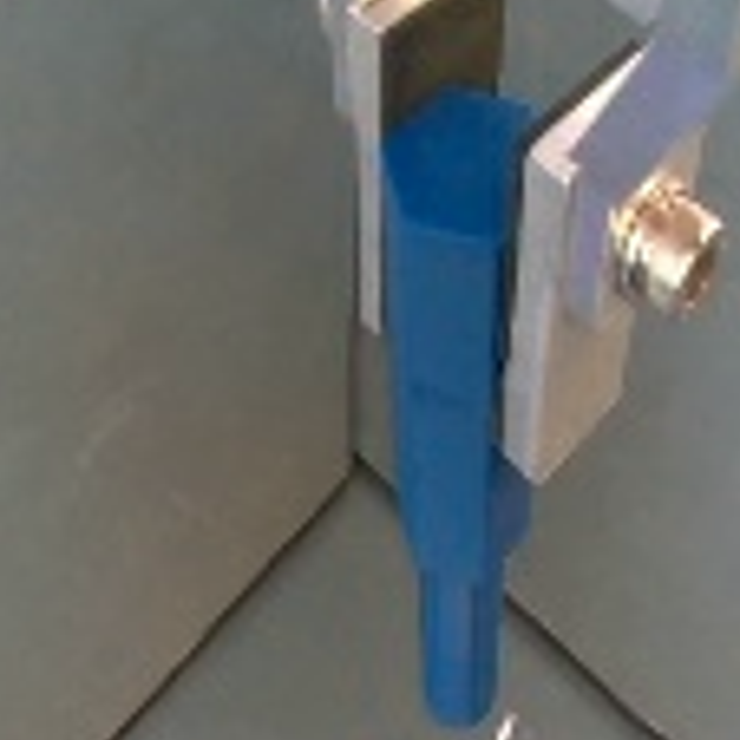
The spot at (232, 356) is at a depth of 45.0 cm.
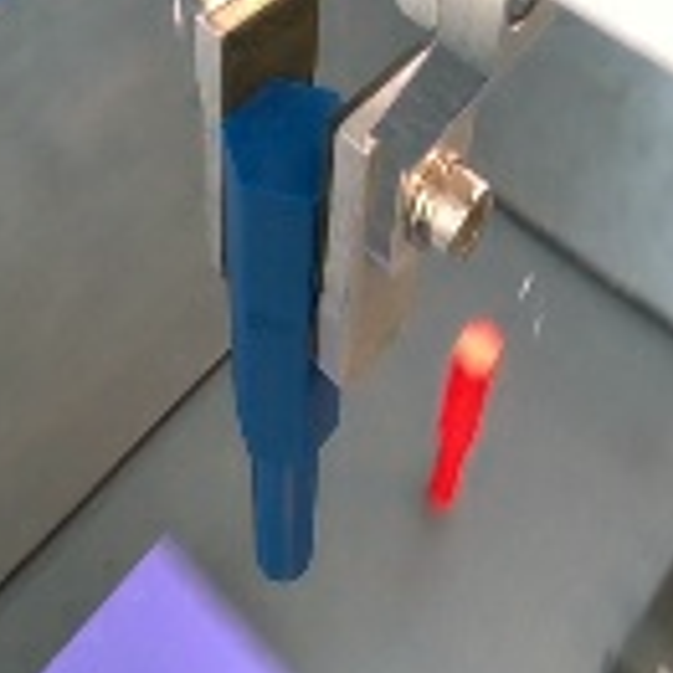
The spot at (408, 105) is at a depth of 11.6 cm.
